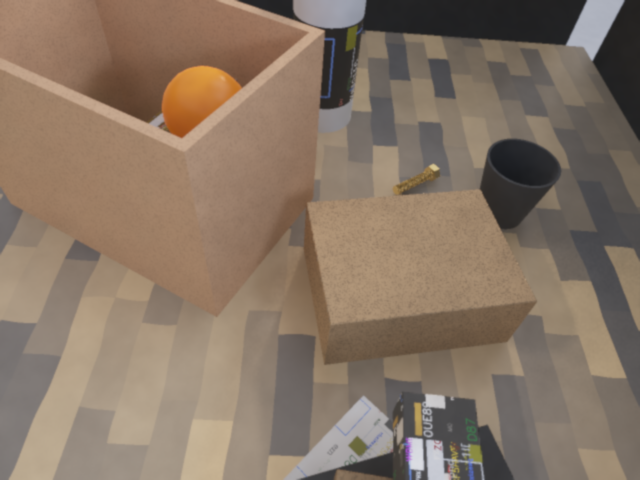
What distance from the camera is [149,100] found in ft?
2.09

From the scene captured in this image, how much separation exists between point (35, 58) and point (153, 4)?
0.457 ft

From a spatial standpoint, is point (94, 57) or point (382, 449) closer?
point (382, 449)

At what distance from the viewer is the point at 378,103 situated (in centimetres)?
75.9

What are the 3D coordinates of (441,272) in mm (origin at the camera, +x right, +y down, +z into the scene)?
(113, 30, 461)

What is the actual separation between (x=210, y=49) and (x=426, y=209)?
0.28m

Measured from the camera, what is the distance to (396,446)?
1.065 ft

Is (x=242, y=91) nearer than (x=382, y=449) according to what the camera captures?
Yes

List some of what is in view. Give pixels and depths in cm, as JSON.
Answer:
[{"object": "box", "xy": [411, 275], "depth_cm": 45.7}, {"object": "cup", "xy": [520, 169], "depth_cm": 60.8}]

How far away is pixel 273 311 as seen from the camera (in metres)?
0.52

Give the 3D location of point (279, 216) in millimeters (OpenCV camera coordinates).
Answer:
(-45, -26, 545)

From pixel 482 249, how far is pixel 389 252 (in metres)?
0.09

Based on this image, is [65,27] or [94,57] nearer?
[65,27]

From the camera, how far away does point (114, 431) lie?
429 millimetres

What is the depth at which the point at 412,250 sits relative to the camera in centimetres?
47.6

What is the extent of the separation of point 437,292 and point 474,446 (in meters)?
0.16

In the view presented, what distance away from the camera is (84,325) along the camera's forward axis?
1.613 feet

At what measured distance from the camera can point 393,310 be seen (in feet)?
1.42
